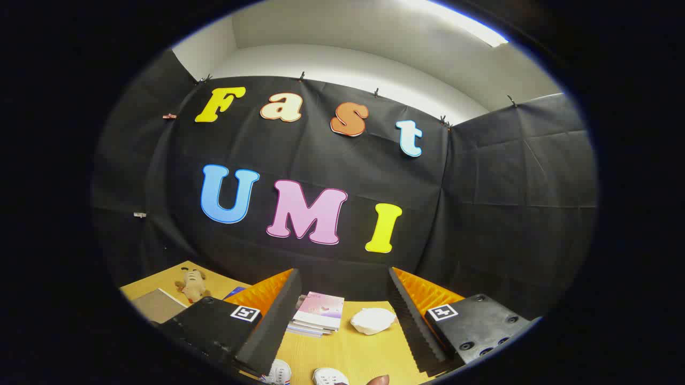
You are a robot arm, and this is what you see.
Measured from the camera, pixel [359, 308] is 670 millimeters away.
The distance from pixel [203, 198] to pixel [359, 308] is 1035 millimeters.
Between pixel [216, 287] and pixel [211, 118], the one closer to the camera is pixel [216, 287].
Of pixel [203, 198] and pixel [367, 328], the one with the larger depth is pixel [203, 198].
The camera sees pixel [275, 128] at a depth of 836 millimeters.
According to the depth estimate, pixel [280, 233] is 804 millimeters from the camera.
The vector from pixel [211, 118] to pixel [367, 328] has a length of 1471 millimeters.
